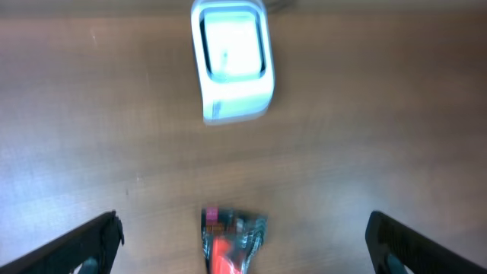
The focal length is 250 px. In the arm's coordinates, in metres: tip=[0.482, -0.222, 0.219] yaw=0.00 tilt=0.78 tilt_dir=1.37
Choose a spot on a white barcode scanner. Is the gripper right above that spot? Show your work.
White barcode scanner: pixel (229, 21)
Where the gripper would land: (207, 218)
Gap right in the picture ≈ 0.008 m
Gap up in the picture ≈ 0.219 m
Picture right, in the arm's axes = (cos(yaw), sin(yaw)) = (cos(0.00), sin(0.00)) = (1.000, 0.000)
Picture up, in the arm's axes = (-sin(yaw), cos(yaw)) = (0.000, 1.000)
Move = gap right · picture right + gap up · picture up = 0.008 · (1.000, 0.000) + 0.219 · (0.000, 1.000) = (0.008, 0.219) m
New position = tip + move = (0.482, -0.222) + (0.008, 0.219) = (0.490, -0.003) m
Distance to move = √(0.008² + 0.219²) = 0.219 m
Lined up (within 0.02 m)? 0.219 ≥ 0.02, so no
